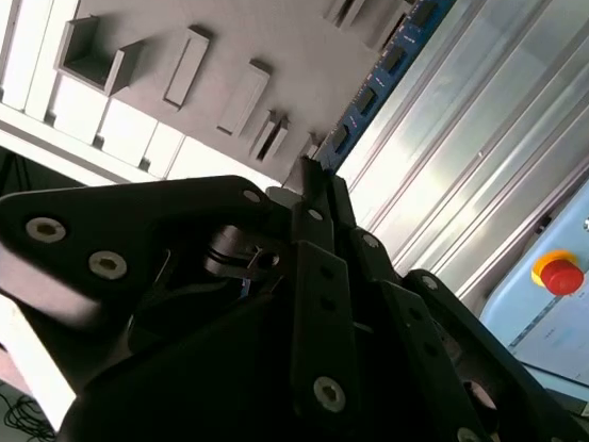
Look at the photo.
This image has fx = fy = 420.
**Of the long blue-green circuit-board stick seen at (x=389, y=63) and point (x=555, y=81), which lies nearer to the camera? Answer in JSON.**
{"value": "long blue-green circuit-board stick seen at (x=389, y=63)"}

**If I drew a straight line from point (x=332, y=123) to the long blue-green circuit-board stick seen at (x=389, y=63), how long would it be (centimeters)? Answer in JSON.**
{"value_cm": 16.7}

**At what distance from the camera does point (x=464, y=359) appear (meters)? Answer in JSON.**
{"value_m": 0.106}

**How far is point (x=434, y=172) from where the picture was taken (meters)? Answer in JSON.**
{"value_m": 0.353}

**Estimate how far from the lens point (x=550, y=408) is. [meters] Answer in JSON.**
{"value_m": 0.091}

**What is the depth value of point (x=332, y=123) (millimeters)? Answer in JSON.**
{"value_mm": 326}

